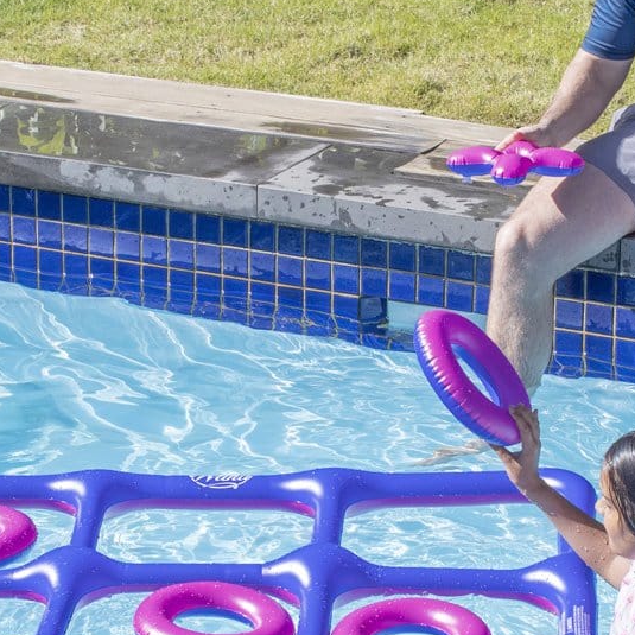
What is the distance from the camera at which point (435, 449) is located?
534 centimetres

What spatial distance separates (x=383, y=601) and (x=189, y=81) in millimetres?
3365

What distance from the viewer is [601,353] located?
18.2ft

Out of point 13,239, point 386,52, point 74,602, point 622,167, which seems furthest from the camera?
point 386,52

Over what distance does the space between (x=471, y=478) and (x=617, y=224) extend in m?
1.07

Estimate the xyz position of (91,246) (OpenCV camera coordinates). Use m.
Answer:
(-0.73, -0.23, 6.03)

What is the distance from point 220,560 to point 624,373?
57.2 inches

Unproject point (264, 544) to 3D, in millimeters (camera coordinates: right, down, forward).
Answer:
(-138, 586, 4825)

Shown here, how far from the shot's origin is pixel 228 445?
17.7 feet

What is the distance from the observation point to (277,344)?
5.87 m

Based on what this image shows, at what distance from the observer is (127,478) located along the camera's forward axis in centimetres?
446

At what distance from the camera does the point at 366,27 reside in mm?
7724

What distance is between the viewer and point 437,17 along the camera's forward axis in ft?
25.9

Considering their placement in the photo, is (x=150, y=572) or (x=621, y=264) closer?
(x=150, y=572)

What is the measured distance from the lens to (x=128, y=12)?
7938 mm

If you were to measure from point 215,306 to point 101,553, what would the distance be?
1779mm

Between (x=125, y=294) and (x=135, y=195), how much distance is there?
369 millimetres

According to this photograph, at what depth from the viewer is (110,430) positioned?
17.9ft

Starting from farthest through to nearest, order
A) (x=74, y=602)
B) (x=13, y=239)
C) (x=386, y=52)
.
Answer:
(x=386, y=52), (x=13, y=239), (x=74, y=602)

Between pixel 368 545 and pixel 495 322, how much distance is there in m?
0.74

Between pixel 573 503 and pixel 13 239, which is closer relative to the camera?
pixel 573 503

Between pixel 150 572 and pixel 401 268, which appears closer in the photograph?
pixel 150 572

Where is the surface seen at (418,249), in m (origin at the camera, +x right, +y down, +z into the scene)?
(0.30, -0.20, 5.62)
